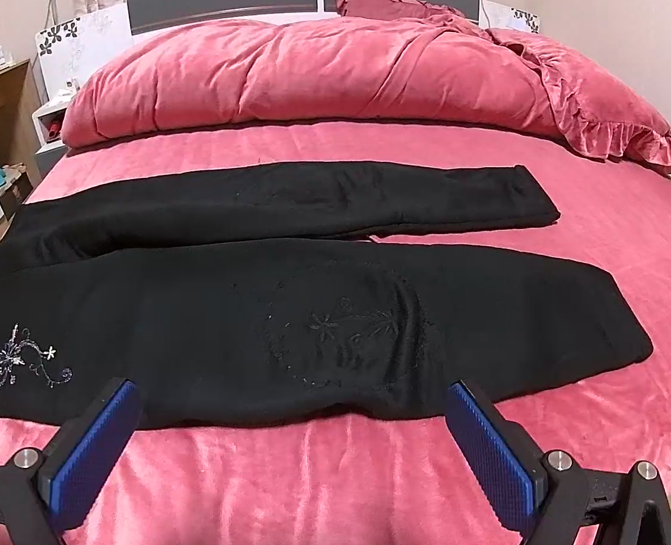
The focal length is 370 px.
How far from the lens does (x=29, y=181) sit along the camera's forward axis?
1.45m

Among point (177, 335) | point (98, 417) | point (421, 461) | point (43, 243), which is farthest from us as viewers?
point (43, 243)

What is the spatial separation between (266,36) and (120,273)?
59.4 cm

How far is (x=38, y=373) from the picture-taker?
0.24 meters

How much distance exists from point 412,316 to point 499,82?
2.099ft

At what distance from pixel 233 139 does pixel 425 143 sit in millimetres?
352

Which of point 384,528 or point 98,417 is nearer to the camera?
point 98,417

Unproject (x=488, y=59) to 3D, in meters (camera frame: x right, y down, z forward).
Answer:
(0.357, -0.470, 0.661)

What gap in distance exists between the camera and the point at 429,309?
0.32 m

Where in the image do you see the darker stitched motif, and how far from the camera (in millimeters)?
[355, 328], 304 millimeters

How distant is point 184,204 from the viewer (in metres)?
0.38

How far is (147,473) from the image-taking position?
20.8 cm

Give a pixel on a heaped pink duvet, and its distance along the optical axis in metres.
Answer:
(325, 79), 0.617 metres

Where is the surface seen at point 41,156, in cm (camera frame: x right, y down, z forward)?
(-138.0, -56.3, 125.0)

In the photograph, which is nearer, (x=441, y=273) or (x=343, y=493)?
(x=343, y=493)

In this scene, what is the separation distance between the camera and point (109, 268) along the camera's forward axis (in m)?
0.33

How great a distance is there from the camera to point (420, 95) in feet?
2.14

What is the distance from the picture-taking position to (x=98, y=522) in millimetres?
170

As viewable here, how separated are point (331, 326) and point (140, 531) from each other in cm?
22.3
